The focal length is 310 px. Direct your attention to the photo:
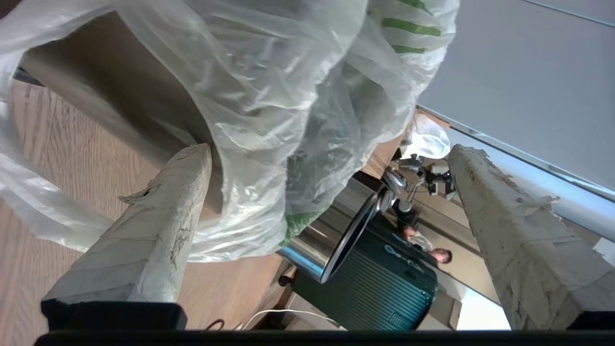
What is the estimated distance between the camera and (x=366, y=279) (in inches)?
56.01

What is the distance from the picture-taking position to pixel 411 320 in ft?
4.411

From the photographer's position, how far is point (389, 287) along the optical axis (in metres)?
1.378

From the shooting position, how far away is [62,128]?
0.337m

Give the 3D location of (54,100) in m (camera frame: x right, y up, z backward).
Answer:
(-0.260, 0.077, -0.316)

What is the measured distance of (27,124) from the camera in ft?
1.004

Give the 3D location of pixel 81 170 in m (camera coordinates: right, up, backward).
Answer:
(-0.279, 0.007, -0.380)

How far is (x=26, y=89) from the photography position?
0.291 metres

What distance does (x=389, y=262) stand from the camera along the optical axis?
140.9cm

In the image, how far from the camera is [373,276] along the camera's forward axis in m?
1.409

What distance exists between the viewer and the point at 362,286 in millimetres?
1433

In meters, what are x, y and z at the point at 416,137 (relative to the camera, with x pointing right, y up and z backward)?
(0.394, 0.138, -1.129)
